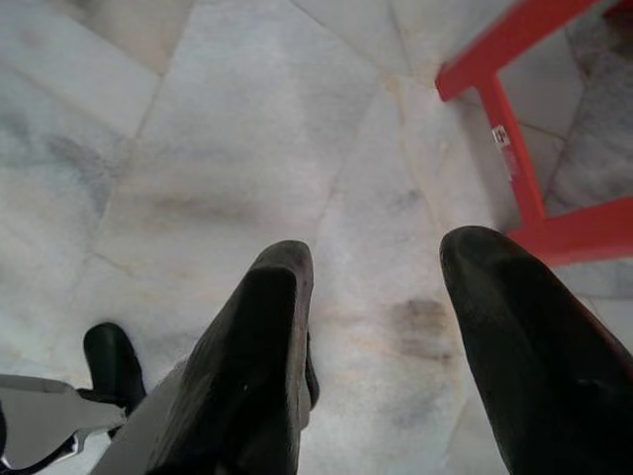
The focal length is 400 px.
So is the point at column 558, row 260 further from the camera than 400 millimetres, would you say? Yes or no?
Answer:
yes
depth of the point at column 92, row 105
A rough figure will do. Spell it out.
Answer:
six hundred thirty-seven millimetres
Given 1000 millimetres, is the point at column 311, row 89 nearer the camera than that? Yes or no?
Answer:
yes
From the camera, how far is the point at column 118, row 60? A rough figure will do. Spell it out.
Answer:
six hundred thirty-nine millimetres
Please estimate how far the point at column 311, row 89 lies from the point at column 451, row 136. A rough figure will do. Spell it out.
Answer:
two hundred forty millimetres
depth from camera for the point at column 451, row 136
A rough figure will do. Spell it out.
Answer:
six hundred forty-seven millimetres
